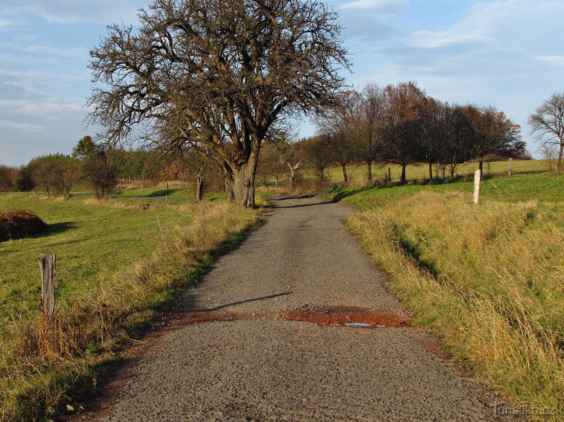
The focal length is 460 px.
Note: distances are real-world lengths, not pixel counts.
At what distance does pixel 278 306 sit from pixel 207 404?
10.6 ft

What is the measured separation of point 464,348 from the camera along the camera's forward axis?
17.2ft

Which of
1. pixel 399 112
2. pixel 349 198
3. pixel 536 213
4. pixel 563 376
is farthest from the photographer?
pixel 399 112

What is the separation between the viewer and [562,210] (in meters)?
13.9

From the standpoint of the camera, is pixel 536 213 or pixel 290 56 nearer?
pixel 536 213

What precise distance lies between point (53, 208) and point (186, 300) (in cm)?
4370

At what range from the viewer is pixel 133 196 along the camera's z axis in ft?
199

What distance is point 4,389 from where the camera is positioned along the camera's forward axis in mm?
4205

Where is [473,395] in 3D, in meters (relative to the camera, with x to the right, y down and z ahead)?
(1.69, 1.64, 4.19)

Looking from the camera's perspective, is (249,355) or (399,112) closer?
(249,355)

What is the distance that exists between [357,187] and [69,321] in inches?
1454

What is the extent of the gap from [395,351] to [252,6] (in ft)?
66.6

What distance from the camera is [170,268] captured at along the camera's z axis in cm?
963

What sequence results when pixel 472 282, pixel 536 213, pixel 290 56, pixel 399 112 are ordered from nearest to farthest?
pixel 472 282, pixel 536 213, pixel 290 56, pixel 399 112

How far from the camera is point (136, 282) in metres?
8.43

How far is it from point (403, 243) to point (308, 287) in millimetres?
5539

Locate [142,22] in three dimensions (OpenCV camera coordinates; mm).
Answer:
(-7105, -9599, 23286)

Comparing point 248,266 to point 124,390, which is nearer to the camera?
point 124,390

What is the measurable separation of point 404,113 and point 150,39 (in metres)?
34.2

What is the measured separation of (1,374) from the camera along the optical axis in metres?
4.72

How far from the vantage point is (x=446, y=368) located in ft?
15.9

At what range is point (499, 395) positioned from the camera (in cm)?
418

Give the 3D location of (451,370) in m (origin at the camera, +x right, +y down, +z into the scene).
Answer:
(1.72, 1.62, 4.80)
